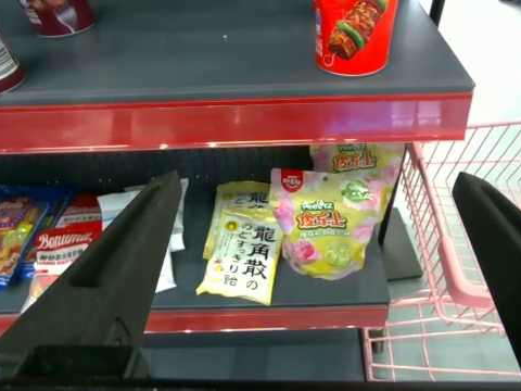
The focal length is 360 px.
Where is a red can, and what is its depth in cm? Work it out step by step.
Location: (353, 22)
Edges: (316, 38), (390, 38)
Apparent size = 390 - 316 = 74 px
Actual size ≈ 6.0 cm
Distance from the camera = focal length · actual size / apparent size = 360 · 6.0 / 74 = 29.2 cm
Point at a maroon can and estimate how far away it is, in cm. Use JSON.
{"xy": [62, 17], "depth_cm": 38.0}
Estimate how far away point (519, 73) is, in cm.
207.5
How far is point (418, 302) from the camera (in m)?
1.00
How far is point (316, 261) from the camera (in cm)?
61.1
